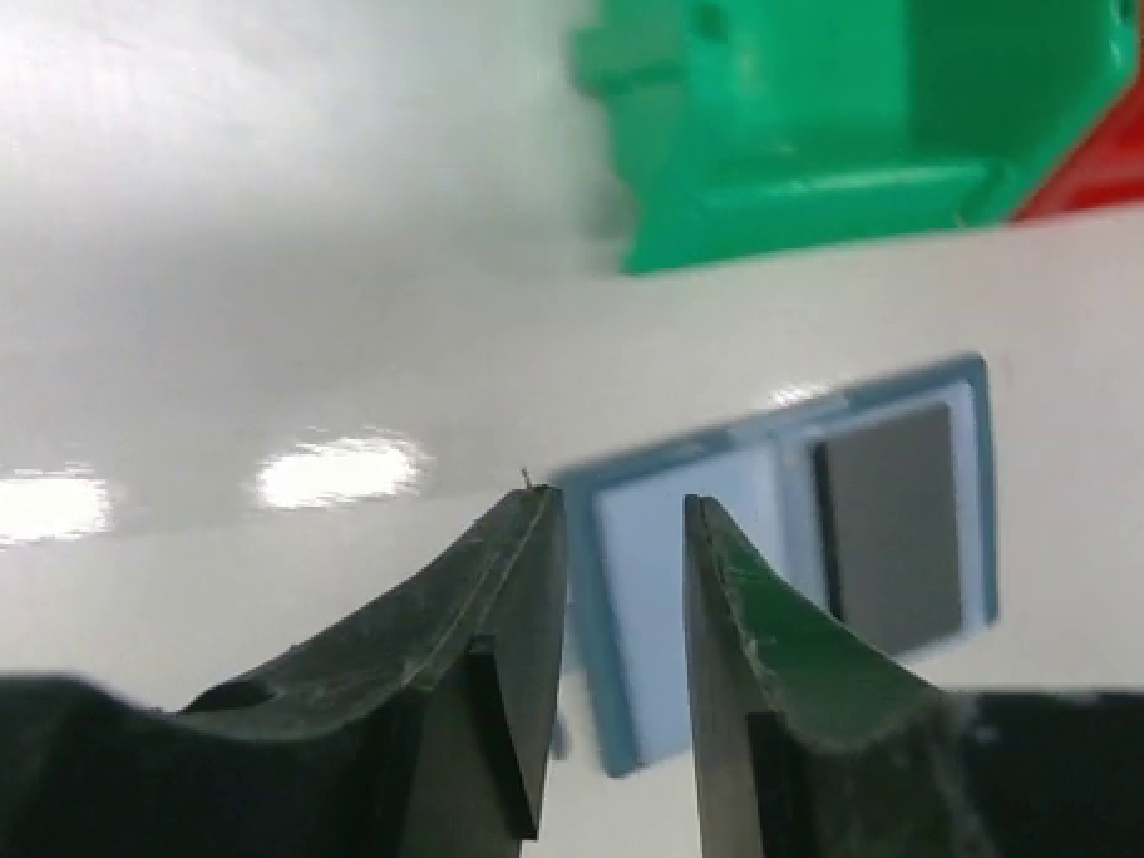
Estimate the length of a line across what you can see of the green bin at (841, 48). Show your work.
Actual size: about 13.2 cm
Edges: (590, 28), (1137, 28)
Size in pixels = 1137 - 590 = 547 px
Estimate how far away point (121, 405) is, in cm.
23.6
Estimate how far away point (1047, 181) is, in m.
0.27
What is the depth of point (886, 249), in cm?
31.2
